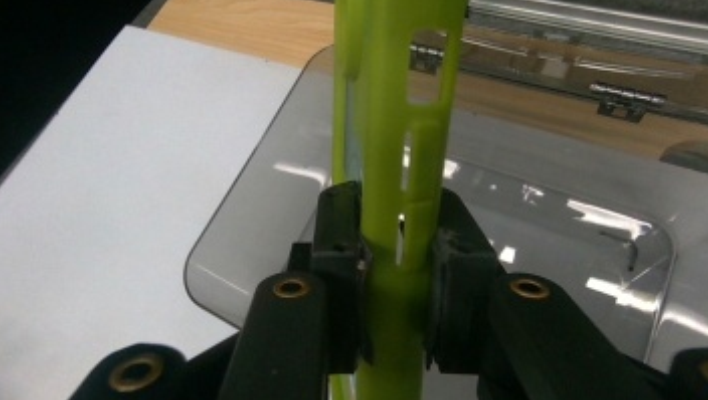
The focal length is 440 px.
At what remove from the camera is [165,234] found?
1.157 ft

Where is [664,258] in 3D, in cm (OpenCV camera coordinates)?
(18.5, 3.5, 26.4)

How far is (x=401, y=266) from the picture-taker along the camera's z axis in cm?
8.1

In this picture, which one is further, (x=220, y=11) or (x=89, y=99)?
(x=220, y=11)

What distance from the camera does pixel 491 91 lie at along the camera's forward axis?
13.37 inches

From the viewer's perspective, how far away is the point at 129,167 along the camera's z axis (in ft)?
1.282

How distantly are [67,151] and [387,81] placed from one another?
0.454 meters

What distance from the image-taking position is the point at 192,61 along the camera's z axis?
42.9cm

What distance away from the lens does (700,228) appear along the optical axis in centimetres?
26.7

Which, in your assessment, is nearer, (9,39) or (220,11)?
(220,11)

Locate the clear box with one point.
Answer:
(560, 218)

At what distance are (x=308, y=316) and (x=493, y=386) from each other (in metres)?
0.033

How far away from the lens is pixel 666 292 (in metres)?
0.257

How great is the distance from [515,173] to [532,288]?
0.821 ft

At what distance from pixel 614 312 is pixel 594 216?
0.199 feet

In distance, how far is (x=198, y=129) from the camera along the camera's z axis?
391 millimetres

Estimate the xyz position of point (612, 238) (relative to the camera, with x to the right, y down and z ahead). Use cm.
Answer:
(16.1, 2.4, 27.6)

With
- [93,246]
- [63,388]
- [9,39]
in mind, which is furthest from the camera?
[9,39]
